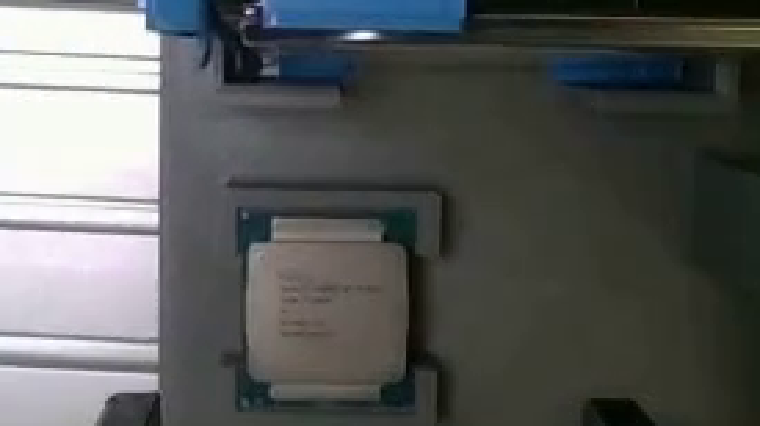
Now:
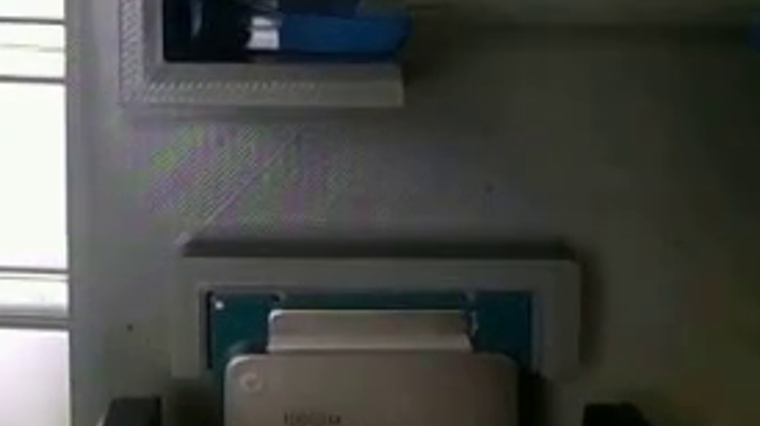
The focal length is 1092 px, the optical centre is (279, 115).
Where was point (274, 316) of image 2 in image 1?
[275, 222]
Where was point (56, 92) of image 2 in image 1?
[154, 98]
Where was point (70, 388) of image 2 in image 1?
[158, 266]
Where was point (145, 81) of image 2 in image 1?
[213, 92]
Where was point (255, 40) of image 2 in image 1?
[264, 71]
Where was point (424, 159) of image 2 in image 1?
[359, 136]
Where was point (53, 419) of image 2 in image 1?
[147, 286]
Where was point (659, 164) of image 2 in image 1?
[489, 140]
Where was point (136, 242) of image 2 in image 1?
[198, 182]
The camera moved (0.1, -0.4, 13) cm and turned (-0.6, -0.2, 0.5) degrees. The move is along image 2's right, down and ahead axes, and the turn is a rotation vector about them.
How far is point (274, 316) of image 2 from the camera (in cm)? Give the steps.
In image 1: (275, 222)
Lens distortion: small
Without the rotation = (275, 222) rotated by (0.6, 0.2, -0.5) degrees = (280, 210)
Shift in y = 210 − 316 = -106 px
Pixels from centre = 210 − 115 = 95 px
Depth = (focal length × move down − pixels from centre × move ahead) ÷ shift = (1092 × (-0.4) − 95 × 13) ÷ (-106) = (-436.8 − 1235) ÷ (-106) = -1671.8 ÷ (-106) = 15.8 cm
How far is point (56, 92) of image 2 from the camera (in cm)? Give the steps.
In image 1: (154, 98)
Lens distortion: small
Without the rotation = (154, 98) rotated by (0.6, 0.2, -0.5) degrees = (158, 88)
Shift in x = 158 − 56 = 102 px
Pixels from centre = 158 − 279 = -121 px
Depth = (focal length × move right − pixels from centre × move ahead) ÷ shift = (1092 × 0.1 − (-121) × 13) ÷ 102 = (109.2 − (-1573)) ÷ 102 = 1682.2 ÷ 102 = 16.5 cm
